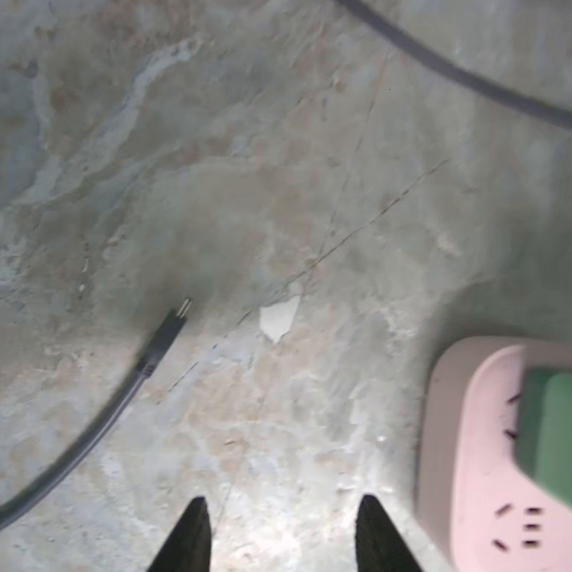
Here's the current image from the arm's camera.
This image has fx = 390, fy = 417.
Q1. What lateral correction lines the TCP up with the pink power strip at [522, 547] in inches?
A1. Right: 3.9 inches

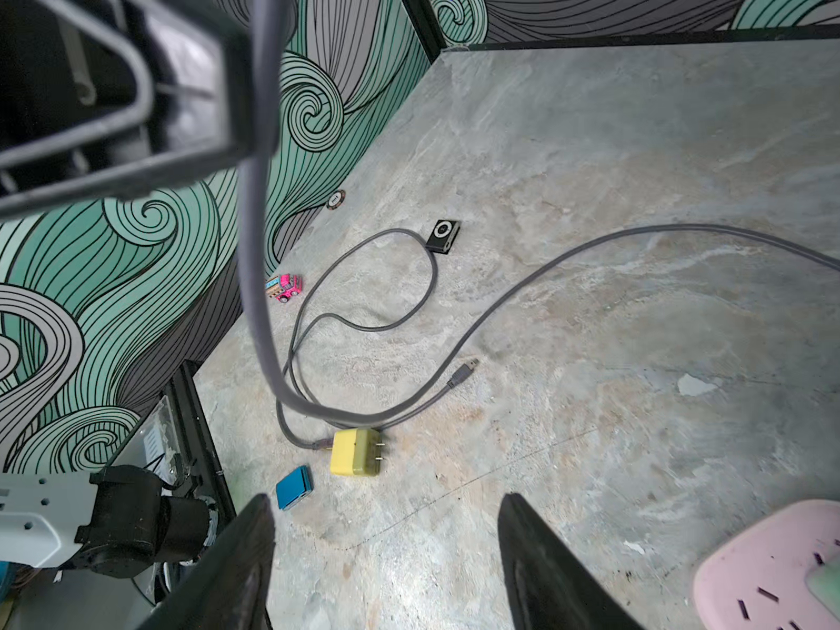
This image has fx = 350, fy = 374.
Q2. What lateral correction lines the TCP up with the pink rounded power strip in inches?
A2. Right: 7.5 inches

